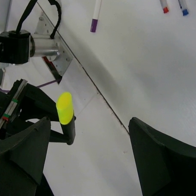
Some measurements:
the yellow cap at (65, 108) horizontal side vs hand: left
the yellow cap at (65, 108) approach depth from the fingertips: 0.030 m
